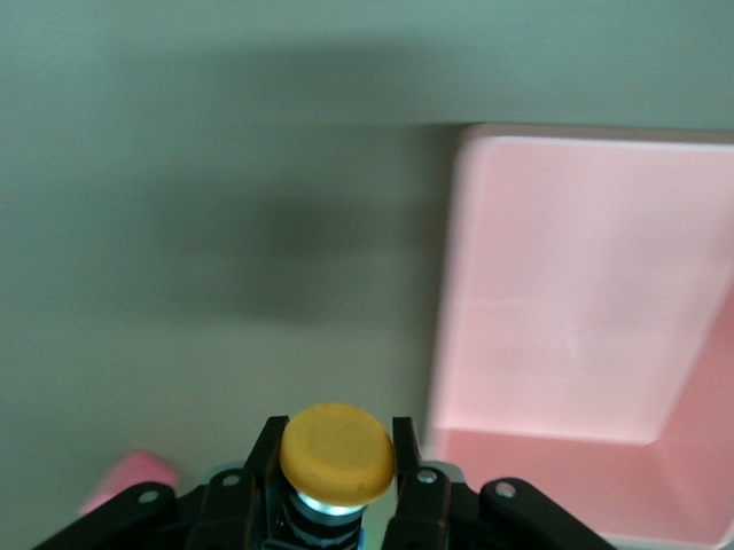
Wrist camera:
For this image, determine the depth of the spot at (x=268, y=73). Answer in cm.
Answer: About 31.3 centimetres from the camera.
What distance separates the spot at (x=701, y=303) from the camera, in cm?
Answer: I'd estimate 36.6 centimetres.
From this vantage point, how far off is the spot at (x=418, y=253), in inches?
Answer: 14.5 inches or so.
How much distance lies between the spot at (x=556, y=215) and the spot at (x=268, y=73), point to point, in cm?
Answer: Roughly 23.9 centimetres.
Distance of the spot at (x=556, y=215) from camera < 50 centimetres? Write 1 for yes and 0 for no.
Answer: 1
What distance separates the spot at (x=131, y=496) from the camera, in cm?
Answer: 10.6 centimetres.
